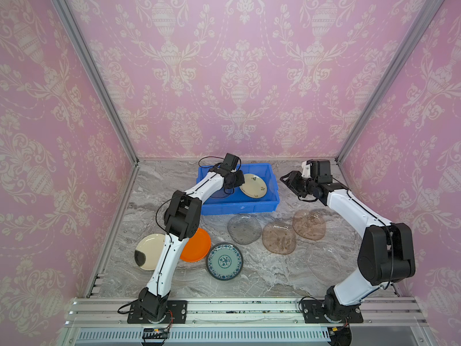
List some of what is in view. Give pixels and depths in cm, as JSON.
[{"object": "pink glass plate", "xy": [307, 225], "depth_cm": 97.6}, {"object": "teal patterned round plate", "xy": [224, 261], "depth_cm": 86.6}, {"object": "grey glass plate", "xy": [244, 229], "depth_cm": 96.1}, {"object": "brown glass plate", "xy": [279, 237], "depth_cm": 93.6}]
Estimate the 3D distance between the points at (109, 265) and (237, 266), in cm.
51.8
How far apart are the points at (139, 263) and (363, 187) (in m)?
1.11
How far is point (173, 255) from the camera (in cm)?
64.8
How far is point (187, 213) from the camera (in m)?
0.64
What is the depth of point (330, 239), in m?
0.93
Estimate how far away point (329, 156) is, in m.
1.28
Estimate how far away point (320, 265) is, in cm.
86.0
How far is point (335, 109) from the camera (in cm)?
103.0
